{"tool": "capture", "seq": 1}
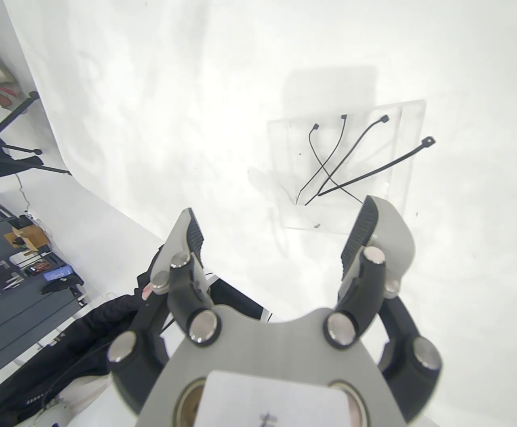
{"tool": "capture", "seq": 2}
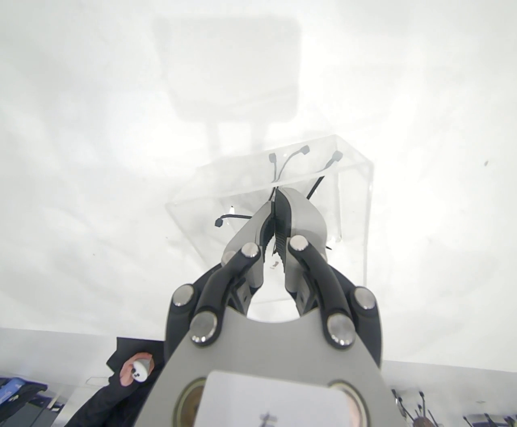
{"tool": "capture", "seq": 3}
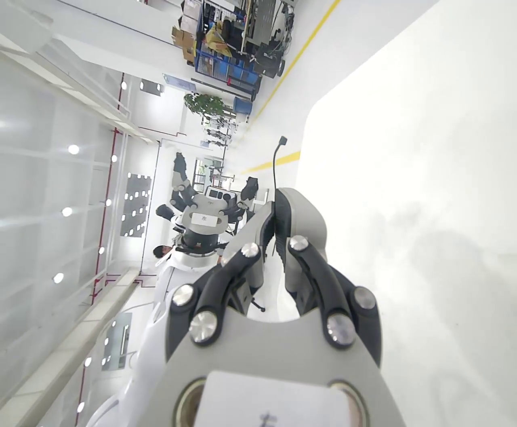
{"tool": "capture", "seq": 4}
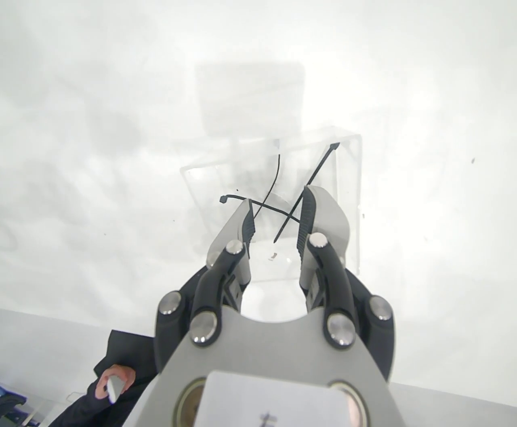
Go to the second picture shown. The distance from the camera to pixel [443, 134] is 103 millimetres.
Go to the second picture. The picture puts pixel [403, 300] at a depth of 197 millimetres.
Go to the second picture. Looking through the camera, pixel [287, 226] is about 101 millimetres away.
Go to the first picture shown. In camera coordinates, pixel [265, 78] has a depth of 153 millimetres.
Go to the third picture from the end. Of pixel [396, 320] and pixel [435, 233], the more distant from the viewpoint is pixel [396, 320].
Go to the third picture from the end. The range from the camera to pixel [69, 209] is 136 millimetres.
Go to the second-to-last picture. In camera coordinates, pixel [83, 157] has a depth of 4808 millimetres.
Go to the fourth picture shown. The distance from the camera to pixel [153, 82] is 114 millimetres.
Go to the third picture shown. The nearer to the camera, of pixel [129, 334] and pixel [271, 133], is pixel [271, 133].
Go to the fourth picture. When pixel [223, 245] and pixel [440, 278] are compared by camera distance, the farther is pixel [440, 278].
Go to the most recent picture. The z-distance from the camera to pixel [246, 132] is 124 millimetres.
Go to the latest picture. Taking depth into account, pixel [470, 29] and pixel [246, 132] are 132 millimetres apart.
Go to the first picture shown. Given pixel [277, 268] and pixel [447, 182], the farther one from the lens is pixel [277, 268].
